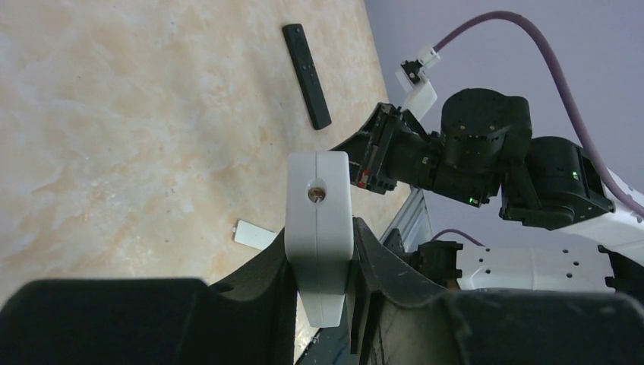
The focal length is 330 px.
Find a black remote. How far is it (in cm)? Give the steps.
Position in the image: (294, 30)
Opposite edges: (291, 24), (323, 127)
Apparent span = sqrt((323 - 291)^2 + (127 - 24)^2) = 108 px
Physical span: about 14.8 cm
Depth = focal length * physical span / apparent span = 330 * 14.8 / 108 = 45.2 cm
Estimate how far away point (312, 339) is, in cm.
44.5
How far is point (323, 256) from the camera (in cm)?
9.7
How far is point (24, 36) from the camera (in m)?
0.220
